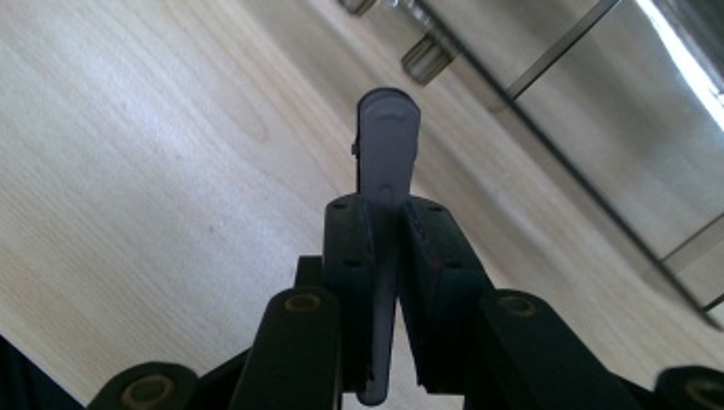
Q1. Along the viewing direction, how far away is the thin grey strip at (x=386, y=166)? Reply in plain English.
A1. Somewhere near 94 mm.

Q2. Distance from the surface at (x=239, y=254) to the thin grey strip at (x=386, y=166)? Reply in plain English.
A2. The distance is about 101 mm.

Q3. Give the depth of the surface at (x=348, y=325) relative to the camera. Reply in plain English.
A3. It's 77 mm away.

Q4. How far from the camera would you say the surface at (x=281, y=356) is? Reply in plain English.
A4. It's about 60 mm away.

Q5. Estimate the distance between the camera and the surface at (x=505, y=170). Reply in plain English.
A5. Close to 173 mm.

